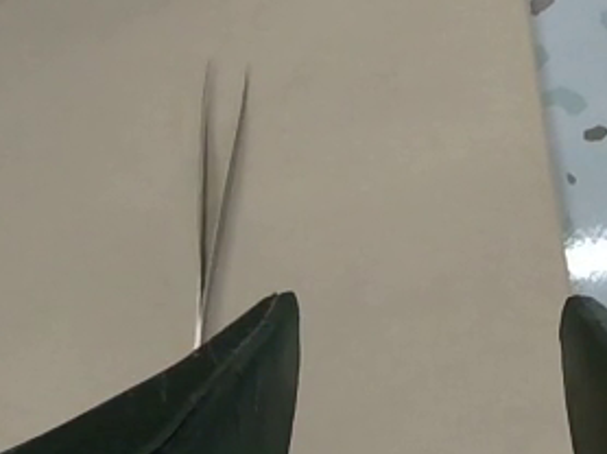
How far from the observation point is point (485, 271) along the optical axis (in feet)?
1.169

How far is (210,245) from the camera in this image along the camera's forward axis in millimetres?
376

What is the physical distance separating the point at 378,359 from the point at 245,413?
26.6cm

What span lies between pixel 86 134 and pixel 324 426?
6.34 inches

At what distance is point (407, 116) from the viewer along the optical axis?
0.350m

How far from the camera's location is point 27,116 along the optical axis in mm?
380

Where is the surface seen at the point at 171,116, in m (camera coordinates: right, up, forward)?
(-0.054, 0.046, 0.368)

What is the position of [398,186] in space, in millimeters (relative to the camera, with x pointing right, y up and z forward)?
(40, 17, 357)

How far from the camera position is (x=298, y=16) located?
35.1 centimetres

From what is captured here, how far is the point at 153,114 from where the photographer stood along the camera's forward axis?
37.0 centimetres

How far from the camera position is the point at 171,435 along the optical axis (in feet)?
0.292

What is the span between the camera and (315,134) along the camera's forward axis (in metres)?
0.359

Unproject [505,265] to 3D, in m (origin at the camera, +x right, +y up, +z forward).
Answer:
(0.085, -0.016, 0.354)

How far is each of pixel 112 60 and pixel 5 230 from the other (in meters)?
0.089

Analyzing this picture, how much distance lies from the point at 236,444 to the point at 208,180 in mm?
271

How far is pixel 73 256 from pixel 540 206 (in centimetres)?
20.1

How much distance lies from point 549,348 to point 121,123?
0.668 ft

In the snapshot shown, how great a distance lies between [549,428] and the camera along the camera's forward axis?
362 mm
